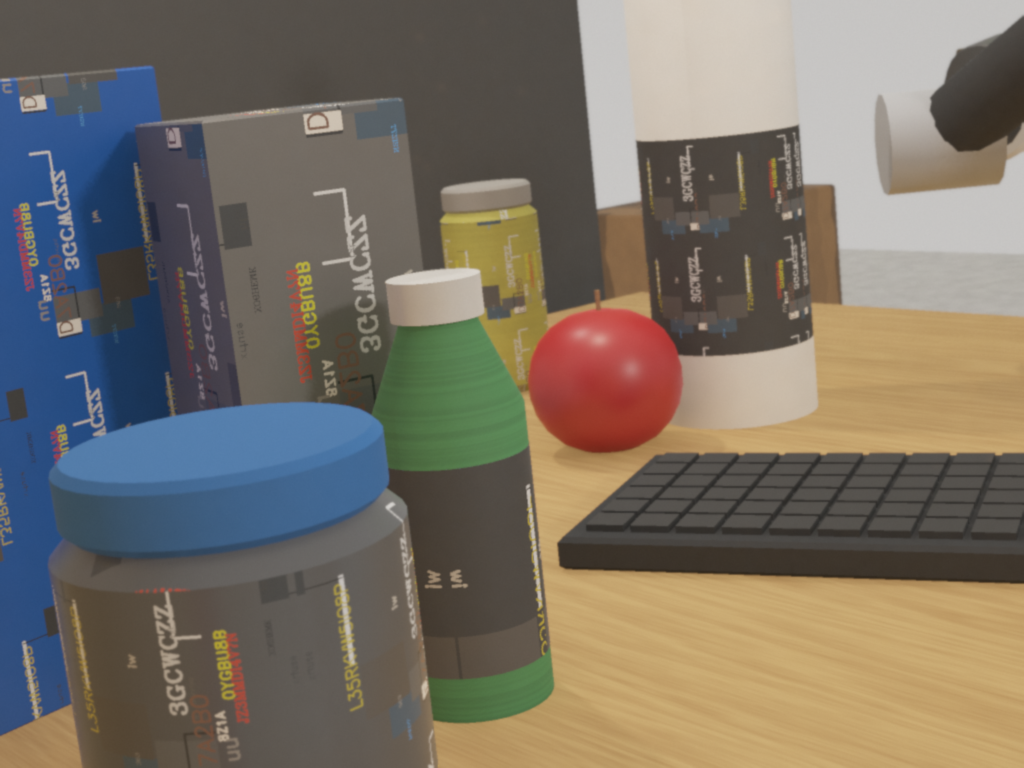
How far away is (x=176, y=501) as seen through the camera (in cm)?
29.6

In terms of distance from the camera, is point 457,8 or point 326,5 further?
point 457,8

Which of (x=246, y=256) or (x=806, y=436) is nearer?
(x=246, y=256)

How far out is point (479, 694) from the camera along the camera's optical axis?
50.3 centimetres

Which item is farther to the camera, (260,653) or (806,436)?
(806,436)

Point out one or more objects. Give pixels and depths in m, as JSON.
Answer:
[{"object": "jar", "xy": [504, 261], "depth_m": 0.973}]

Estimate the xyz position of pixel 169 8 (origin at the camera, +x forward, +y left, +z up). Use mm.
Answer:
(1111, 240, 263)

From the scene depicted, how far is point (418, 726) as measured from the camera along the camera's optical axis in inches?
12.98

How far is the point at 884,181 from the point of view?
2.946 feet

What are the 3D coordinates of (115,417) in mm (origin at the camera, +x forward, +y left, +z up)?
(565, 141, -12)

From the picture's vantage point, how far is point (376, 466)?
321mm

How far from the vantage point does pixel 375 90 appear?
1227 millimetres

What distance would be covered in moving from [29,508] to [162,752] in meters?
0.255

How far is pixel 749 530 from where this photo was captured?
0.619 metres

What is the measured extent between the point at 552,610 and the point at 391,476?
5.05 inches

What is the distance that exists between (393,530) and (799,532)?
321mm

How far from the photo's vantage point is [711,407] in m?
0.848

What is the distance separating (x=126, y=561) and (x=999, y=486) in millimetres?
429
